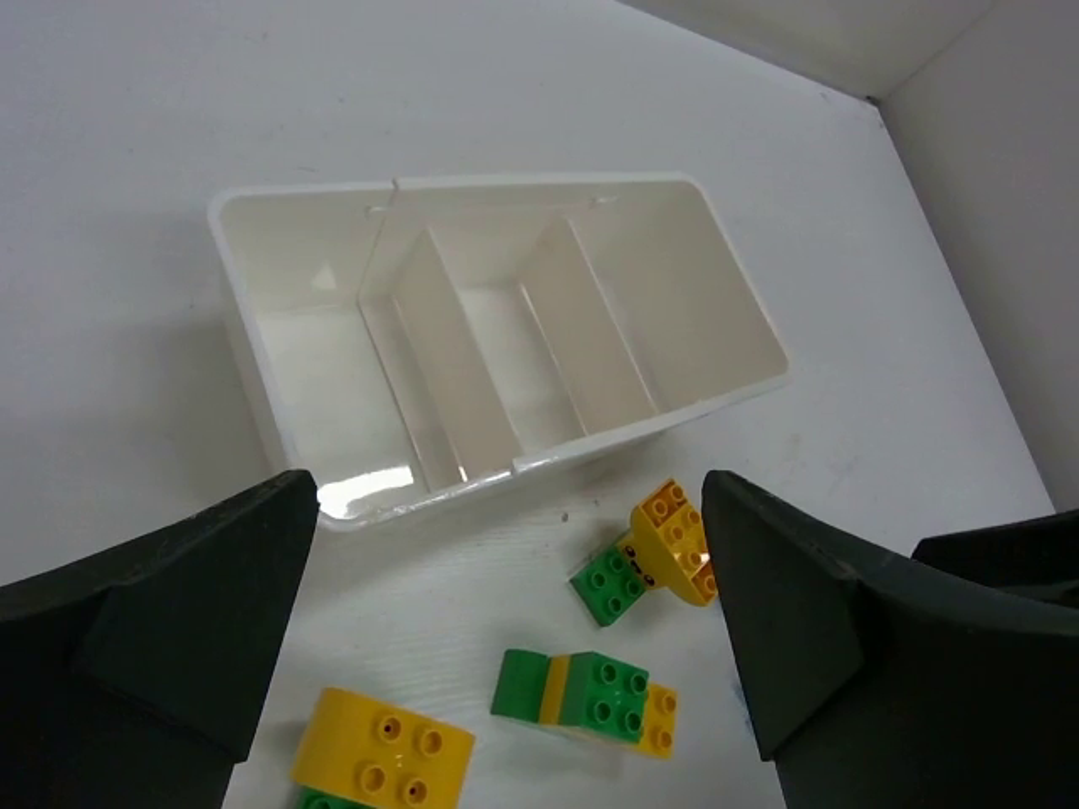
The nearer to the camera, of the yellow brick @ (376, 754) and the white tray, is the yellow brick.
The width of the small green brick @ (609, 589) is 3.2 centimetres.
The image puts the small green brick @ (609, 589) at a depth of 35.9 centimetres.
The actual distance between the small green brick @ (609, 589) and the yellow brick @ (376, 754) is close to 16.3 centimetres.
